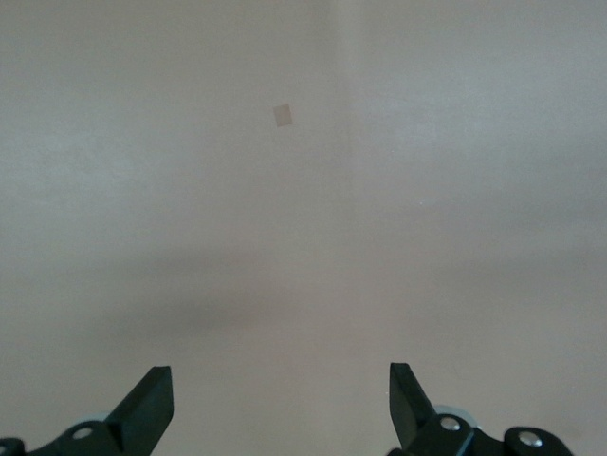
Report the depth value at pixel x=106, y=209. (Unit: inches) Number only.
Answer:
22.2
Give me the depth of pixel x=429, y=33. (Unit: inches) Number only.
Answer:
20.5
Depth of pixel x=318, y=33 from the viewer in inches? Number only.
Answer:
20.6
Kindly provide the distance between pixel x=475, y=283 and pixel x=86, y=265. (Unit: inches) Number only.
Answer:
24.2
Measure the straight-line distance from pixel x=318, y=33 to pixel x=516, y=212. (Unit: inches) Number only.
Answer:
15.7
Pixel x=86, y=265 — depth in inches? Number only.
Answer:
22.7
